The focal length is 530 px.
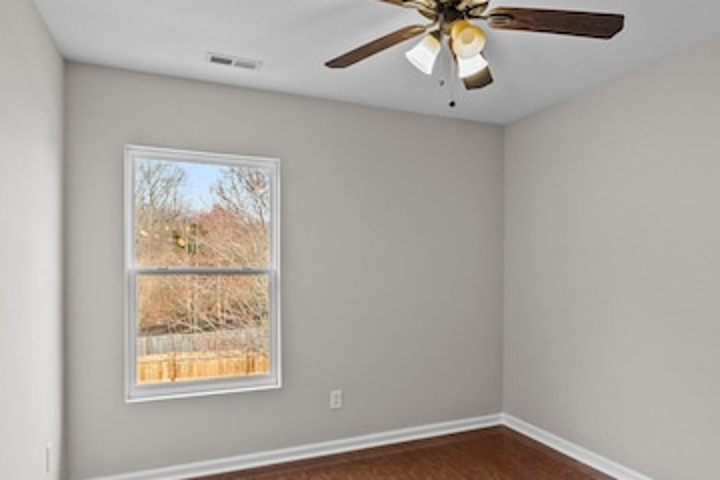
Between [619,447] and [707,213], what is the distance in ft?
5.01

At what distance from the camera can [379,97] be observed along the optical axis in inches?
148

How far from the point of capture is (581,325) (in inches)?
138

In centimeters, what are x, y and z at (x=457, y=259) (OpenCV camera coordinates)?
(79, 16, 418)

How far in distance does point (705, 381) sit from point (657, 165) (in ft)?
4.07

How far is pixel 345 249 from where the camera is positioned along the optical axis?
3833 mm

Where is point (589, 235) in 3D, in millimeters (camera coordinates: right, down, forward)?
(1559, -28, 3470)

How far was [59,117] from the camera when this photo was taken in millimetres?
3095

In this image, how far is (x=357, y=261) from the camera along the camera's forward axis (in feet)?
12.7

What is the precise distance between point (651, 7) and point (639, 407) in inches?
86.3

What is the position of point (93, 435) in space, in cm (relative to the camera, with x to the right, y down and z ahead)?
(-154, 115, 321)

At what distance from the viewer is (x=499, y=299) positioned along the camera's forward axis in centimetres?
431

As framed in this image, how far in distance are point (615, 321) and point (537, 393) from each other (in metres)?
0.96

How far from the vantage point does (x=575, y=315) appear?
140 inches

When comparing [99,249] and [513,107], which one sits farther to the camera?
[513,107]

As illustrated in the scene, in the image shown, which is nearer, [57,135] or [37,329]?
[37,329]

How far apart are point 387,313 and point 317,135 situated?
1372 mm

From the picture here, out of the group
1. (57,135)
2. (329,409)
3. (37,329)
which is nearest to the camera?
(37,329)

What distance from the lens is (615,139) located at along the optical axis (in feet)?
10.8

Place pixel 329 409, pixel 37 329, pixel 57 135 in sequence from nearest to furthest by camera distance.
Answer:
1. pixel 37 329
2. pixel 57 135
3. pixel 329 409

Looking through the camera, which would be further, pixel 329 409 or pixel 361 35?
pixel 329 409

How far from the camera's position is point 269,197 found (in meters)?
3.68

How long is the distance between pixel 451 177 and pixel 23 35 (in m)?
2.80
